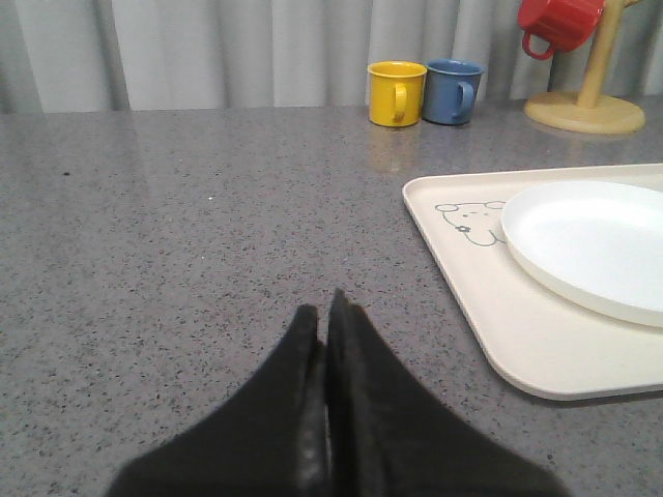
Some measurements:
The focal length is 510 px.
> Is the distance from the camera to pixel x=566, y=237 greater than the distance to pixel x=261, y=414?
Yes
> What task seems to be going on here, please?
Possibly arranging or tidying dishes
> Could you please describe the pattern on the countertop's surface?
The countertop is dark grey with fine, light and dark speckles all over.
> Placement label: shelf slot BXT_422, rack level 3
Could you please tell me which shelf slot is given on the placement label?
The shelf slot given on the label is BXT_422.
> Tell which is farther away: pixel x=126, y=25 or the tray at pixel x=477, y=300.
Pixel x=126, y=25
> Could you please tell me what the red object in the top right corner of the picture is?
It is a mug hanging on a wooden stand.
